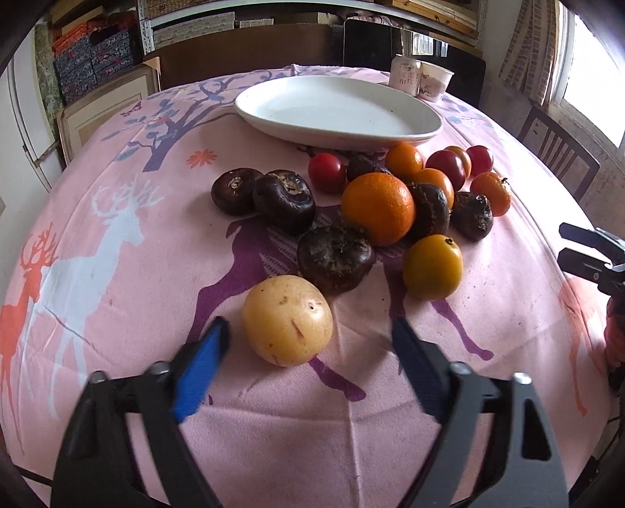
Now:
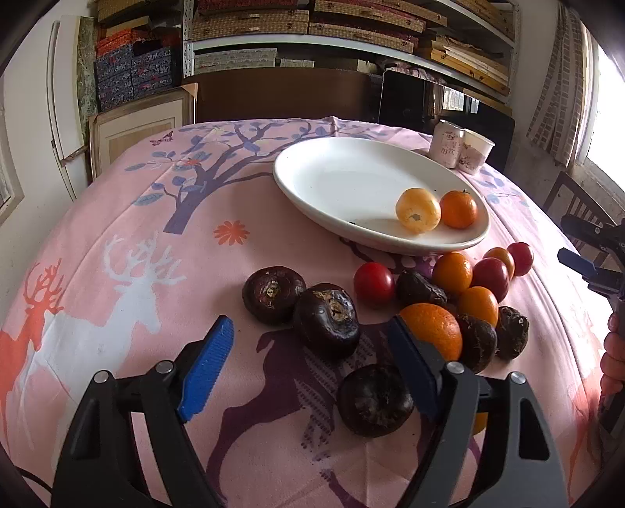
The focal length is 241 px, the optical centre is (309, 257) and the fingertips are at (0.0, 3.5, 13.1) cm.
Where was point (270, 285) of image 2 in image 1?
[234, 180]
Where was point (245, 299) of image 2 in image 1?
[214, 197]
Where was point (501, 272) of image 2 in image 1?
[455, 161]
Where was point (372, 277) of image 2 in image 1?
[323, 164]
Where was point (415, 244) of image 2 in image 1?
[363, 135]
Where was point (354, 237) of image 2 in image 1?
[306, 138]
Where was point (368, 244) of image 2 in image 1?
[320, 144]
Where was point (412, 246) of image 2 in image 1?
[360, 137]
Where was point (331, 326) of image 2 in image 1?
[285, 196]
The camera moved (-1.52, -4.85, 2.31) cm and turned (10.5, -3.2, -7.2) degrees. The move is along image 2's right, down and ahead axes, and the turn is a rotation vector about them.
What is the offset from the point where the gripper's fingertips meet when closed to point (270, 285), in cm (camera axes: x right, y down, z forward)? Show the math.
Match in image 1: (234, 180)
Lens distortion: too large to triangulate
Estimated depth ≈ 15.2 cm
Right of the camera = (x − centre x) × depth ÷ focal length = (270 − 309) × 15.2 ÷ 241 = -2.5 cm
Down from the camera = (y − centre y) × depth ÷ focal length = (285 − 257) × 15.2 ÷ 241 = 1.8 cm
From the fingertips = (right, down, depth) − fingertips = (-2.5, 1.8, 15.2) − (0.0, 3.5, 13.1) = (-2.5, -1.7, 2.1) cm
Between the fingers? no
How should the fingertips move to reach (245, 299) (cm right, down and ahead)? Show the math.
Match in image 1: (214, 197)
Lens distortion: too large to triangulate
Estimated depth ≈ 14.8 cm
Right of the camera = (x − centre x) × depth ÷ focal length = (245 − 309) × 14.8 ÷ 241 = -3.9 cm
Down from the camera = (y − centre y) × depth ÷ focal length = (299 − 257) × 14.8 ÷ 241 = 2.6 cm
From the fingertips = (right, down, depth) − fingertips = (-3.9, 2.6, 14.8) − (0.0, 3.5, 13.1) = (-3.9, -0.9, 1.7) cm
Between the fingers? no
